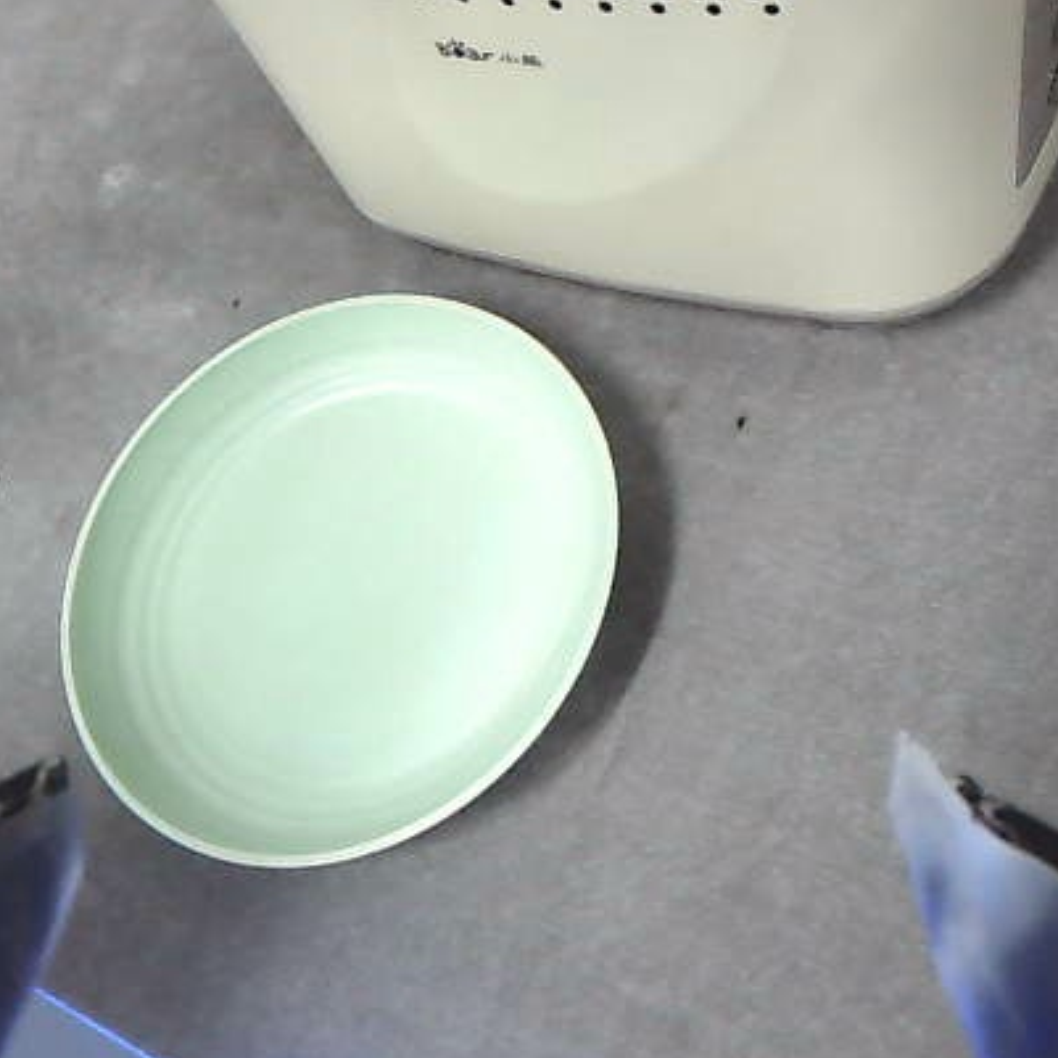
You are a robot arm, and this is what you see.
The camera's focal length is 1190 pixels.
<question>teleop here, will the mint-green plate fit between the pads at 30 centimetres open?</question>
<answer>Yes</answer>
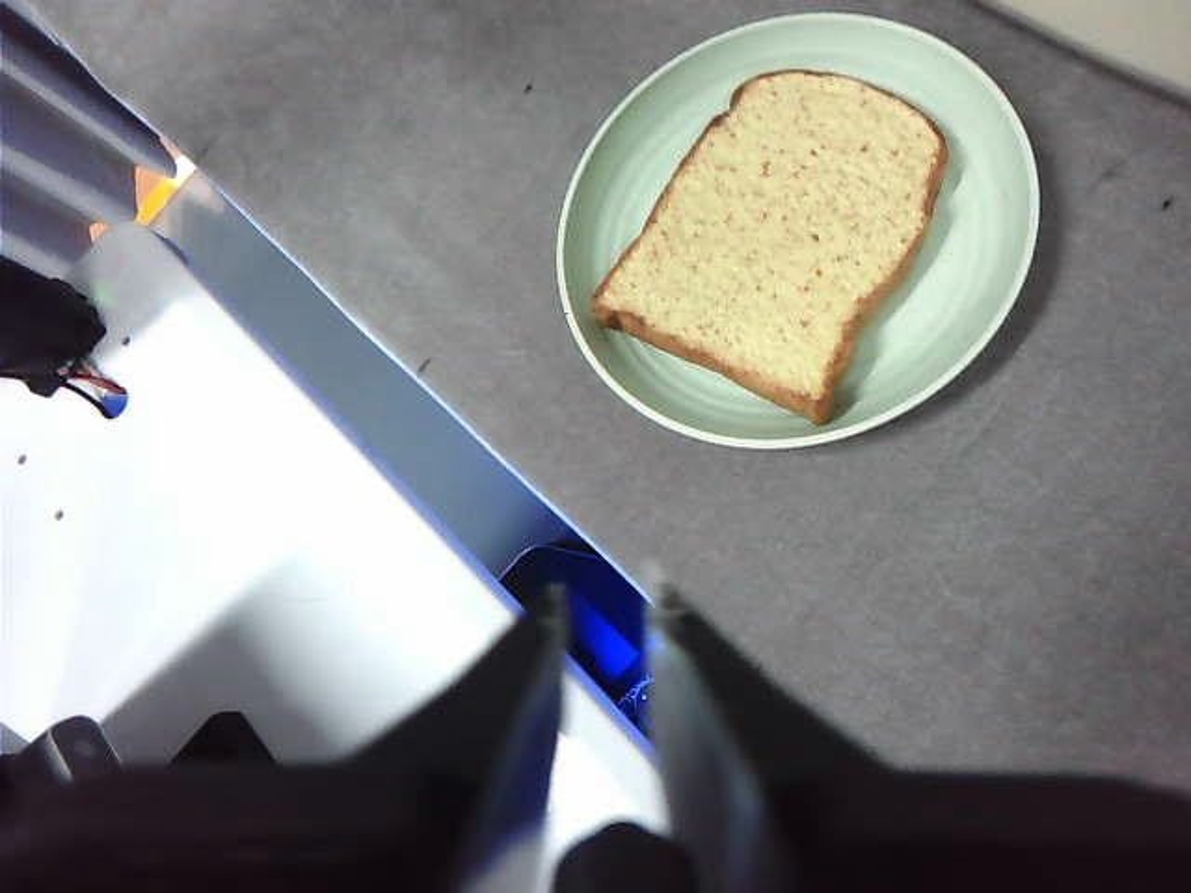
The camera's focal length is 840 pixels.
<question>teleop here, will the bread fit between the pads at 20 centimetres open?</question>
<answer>Yes</answer>
